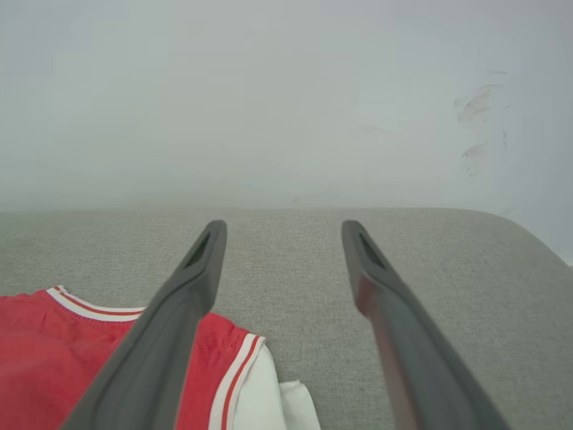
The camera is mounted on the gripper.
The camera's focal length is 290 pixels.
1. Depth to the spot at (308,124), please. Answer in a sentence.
The range from the camera to the spot at (308,124) is 0.55 m.
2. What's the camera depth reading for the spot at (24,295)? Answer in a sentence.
The spot at (24,295) is at a depth of 0.29 m.
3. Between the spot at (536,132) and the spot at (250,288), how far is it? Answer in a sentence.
In the real scene, the spot at (250,288) and the spot at (536,132) are separated by 0.61 m, point to point.
